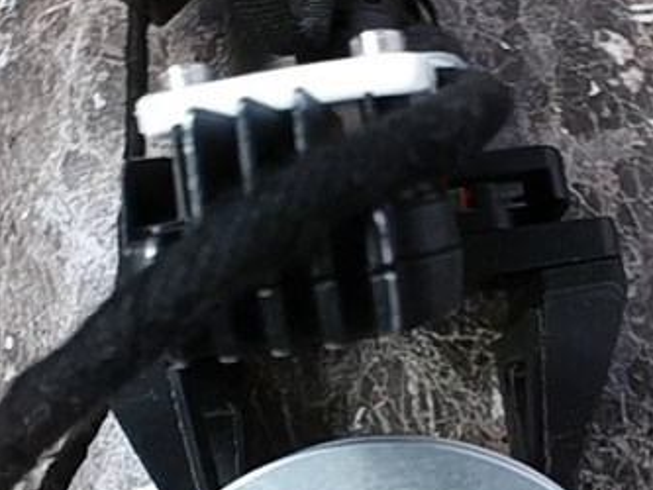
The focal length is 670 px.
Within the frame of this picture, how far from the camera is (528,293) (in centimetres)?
14.3

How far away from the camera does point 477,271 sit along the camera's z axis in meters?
0.129

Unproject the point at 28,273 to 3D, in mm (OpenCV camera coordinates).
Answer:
(-107, 9, 226)

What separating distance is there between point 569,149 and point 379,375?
9.7cm

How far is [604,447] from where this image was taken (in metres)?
0.177

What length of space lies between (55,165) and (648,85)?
0.218 m

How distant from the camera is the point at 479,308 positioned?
197mm

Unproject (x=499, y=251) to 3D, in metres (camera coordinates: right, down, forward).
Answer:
(0.034, 0.001, 0.130)

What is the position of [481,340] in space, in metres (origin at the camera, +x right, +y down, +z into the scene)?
(0.046, 0.028, 0.194)

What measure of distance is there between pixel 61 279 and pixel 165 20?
0.094 m

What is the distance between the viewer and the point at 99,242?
0.738 feet

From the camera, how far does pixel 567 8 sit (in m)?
0.231

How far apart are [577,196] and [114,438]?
16.6 centimetres

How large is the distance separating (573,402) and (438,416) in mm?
63

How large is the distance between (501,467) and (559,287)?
5.0 centimetres

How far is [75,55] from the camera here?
25.8cm

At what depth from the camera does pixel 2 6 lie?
27.9 cm

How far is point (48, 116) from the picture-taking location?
0.817 feet
